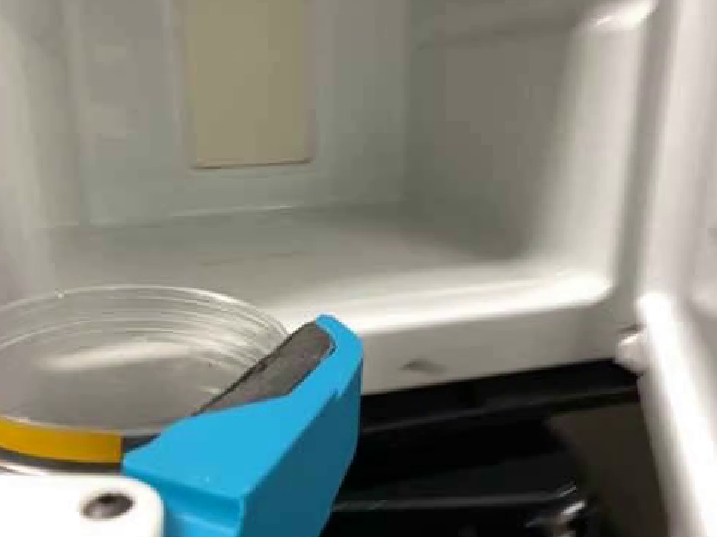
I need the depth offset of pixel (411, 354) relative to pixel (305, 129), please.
-20.7 cm
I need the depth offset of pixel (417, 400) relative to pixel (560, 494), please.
-4.5 cm
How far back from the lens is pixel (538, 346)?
29.4 cm
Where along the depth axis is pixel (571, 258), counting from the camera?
32.8 cm
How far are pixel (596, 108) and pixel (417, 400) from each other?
15.5 cm
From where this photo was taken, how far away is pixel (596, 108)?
31.3 cm
